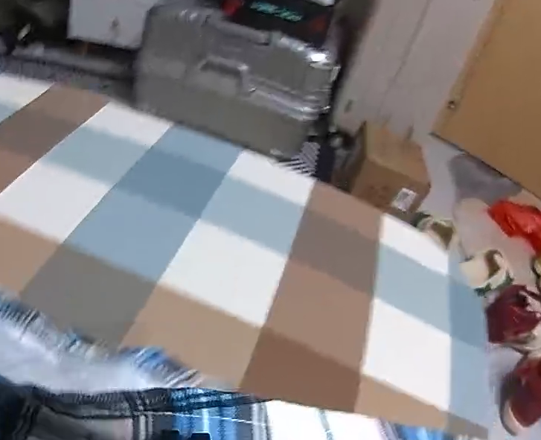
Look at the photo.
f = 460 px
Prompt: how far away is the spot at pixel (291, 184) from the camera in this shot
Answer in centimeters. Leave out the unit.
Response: 35.3

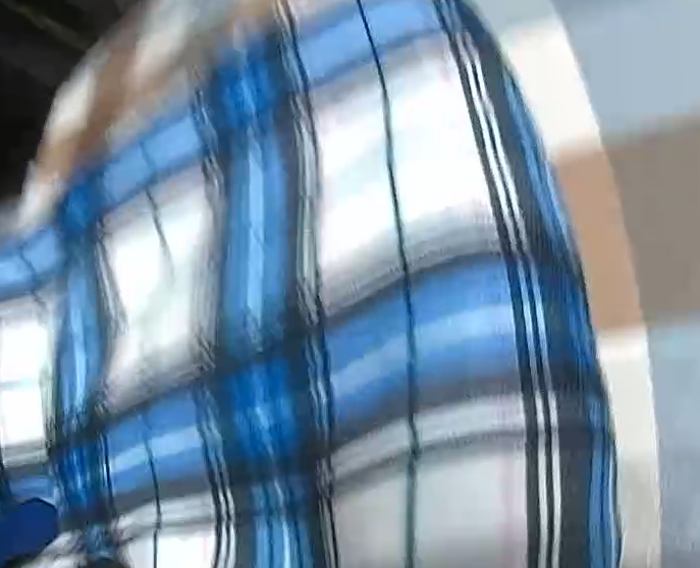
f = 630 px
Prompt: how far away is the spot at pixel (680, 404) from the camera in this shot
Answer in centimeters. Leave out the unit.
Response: 11.6

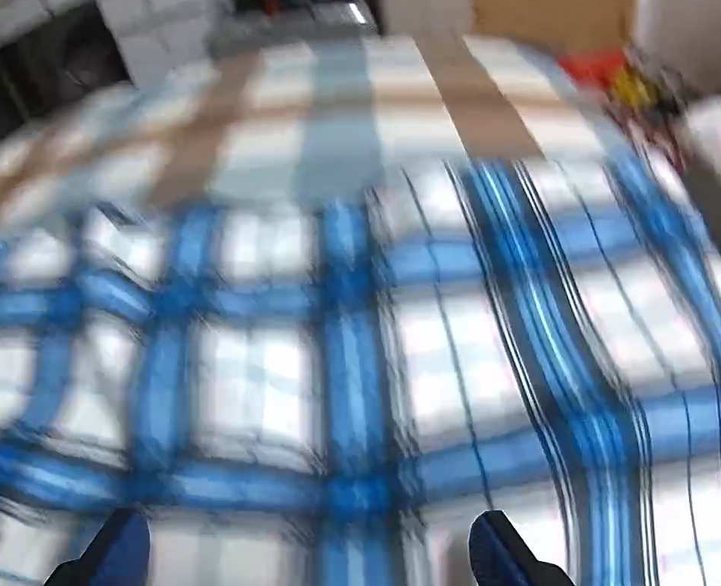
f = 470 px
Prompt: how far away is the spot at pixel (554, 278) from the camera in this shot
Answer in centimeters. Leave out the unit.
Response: 20.5

